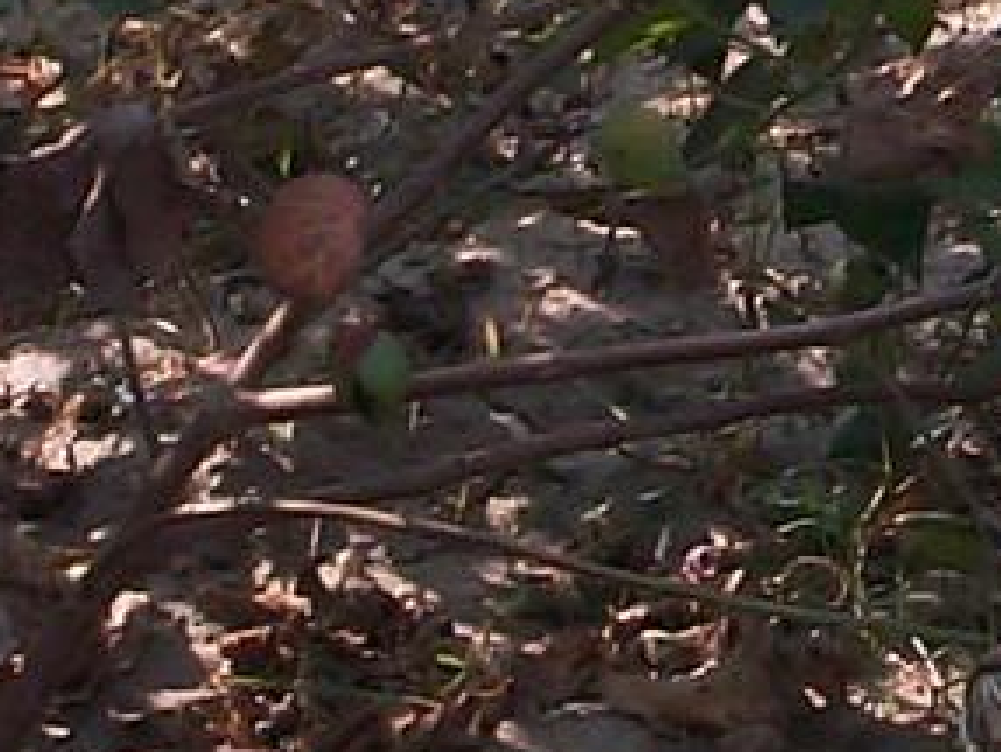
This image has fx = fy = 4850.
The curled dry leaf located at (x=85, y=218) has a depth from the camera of 1.70 meters.
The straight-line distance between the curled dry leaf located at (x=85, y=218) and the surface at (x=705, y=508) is 0.63 meters.
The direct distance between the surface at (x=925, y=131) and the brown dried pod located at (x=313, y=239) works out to 0.24 meters.
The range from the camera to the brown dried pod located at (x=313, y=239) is 1.73 meters.
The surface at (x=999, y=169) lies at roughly 1.83 meters from the camera.
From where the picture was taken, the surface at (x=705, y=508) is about 2.28 meters away.
